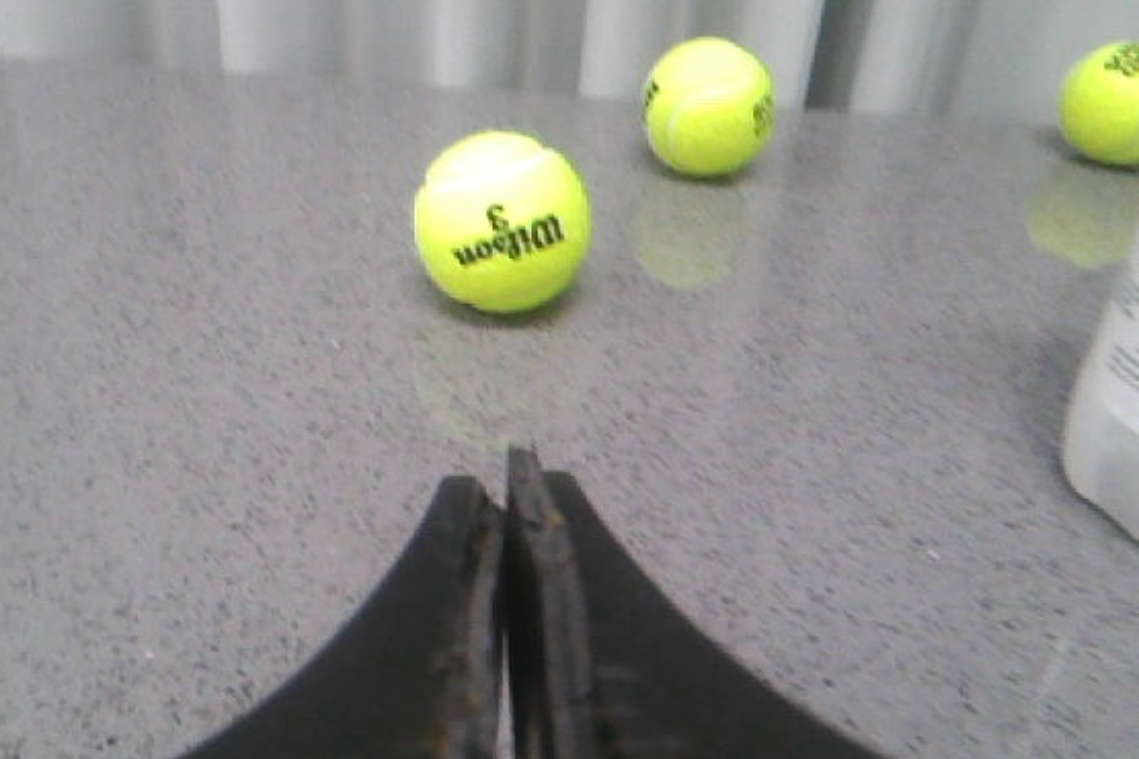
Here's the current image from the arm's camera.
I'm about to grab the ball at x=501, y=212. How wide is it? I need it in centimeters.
I'd put it at 6.5 cm.

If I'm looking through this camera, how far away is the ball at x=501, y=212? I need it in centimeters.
Looks like 35.8 cm.

